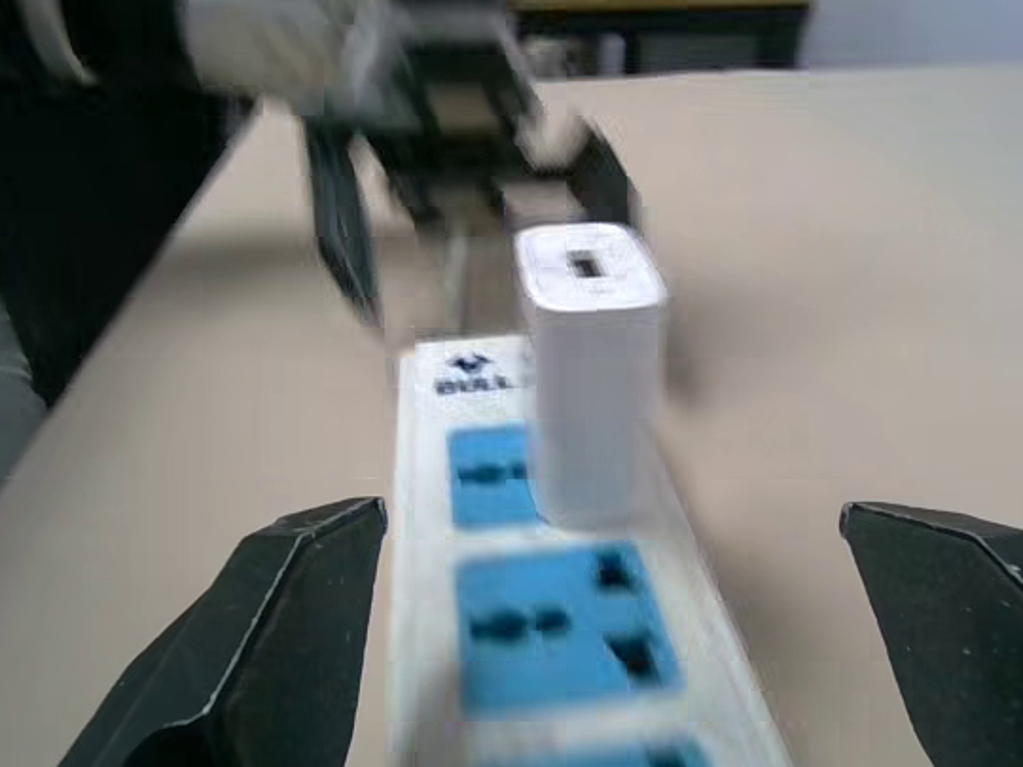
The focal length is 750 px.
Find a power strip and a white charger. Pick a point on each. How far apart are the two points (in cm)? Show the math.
Power strip: pixel (569, 661), depth ≈ 11.8 cm
White charger: pixel (593, 296), depth ≈ 12.9 cm
Offset across the image ≈ 6.0 cm
Depth offset = 12.9 − 11.8 = 1.1 cm
Distance = √(offset across the image² + depth offset²) = √(6.0² + 1.1²) = 6.1 cm
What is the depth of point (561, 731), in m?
0.111
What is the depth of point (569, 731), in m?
0.111
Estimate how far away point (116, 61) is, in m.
0.278
